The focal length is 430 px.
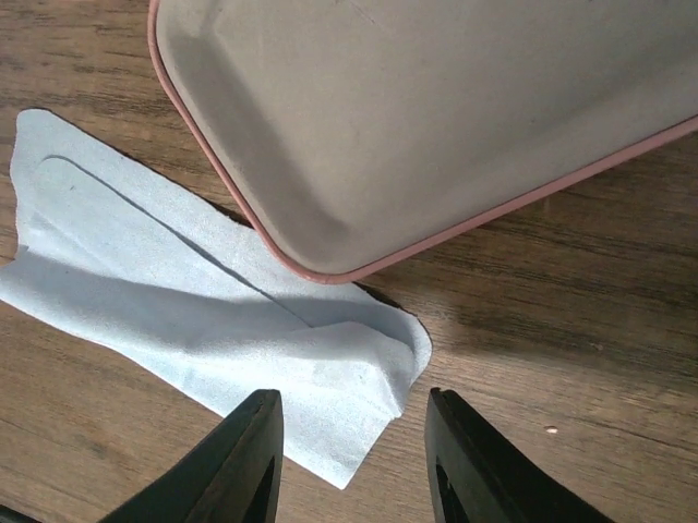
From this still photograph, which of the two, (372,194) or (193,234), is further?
(193,234)

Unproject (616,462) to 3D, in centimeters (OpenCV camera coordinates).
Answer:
(6.9, 5.1, 10.7)

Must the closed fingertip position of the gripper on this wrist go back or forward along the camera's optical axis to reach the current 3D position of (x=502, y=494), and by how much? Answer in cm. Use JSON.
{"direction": "back", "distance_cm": 4.0}

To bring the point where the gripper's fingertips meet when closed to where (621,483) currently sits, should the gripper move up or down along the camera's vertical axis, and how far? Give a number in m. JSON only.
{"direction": "down", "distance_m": 0.023}

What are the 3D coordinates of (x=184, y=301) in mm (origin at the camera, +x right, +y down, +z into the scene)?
(-50, 12, 130)

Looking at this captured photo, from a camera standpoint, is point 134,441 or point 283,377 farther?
point 134,441

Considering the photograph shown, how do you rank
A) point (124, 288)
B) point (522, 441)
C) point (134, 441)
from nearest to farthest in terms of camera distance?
1. point (522, 441)
2. point (124, 288)
3. point (134, 441)

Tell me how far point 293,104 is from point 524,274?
63 mm

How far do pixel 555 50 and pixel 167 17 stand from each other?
74mm

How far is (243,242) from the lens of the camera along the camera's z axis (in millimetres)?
115

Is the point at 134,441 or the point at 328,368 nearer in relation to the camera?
the point at 328,368

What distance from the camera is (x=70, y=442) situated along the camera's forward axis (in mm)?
192

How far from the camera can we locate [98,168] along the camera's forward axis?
12.0cm

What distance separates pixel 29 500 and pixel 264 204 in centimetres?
25.3

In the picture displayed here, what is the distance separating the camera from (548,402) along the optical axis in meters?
0.106

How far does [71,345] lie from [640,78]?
190 mm

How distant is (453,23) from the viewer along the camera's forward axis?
0.255 ft

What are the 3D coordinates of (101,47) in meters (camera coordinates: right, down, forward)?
(-0.061, -0.053, 0.105)

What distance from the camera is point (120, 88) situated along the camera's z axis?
0.354 feet

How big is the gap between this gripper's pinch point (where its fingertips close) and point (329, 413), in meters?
0.037

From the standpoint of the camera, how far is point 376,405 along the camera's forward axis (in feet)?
0.392

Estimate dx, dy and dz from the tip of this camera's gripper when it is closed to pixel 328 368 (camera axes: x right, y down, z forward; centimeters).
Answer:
(-0.7, -0.5, 2.0)

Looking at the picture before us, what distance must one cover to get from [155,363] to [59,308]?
36mm

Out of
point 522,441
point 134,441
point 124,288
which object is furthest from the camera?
point 134,441

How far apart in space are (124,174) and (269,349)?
0.209ft

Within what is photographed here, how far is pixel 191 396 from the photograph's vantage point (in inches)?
5.71

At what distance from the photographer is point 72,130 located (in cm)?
11.8
